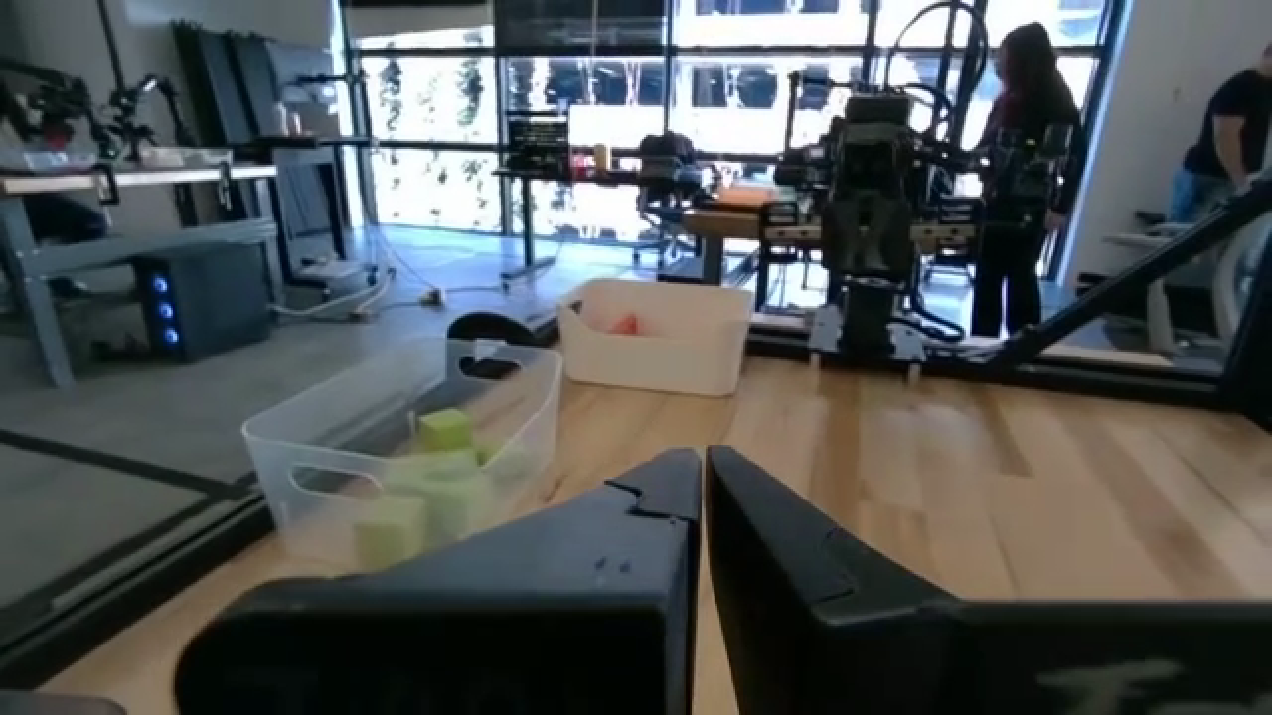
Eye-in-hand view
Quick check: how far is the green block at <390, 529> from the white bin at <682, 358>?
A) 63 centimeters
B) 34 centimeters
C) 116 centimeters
B)

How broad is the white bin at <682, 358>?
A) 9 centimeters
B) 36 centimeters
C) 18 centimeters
C)

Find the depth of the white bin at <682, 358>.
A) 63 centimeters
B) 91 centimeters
A)

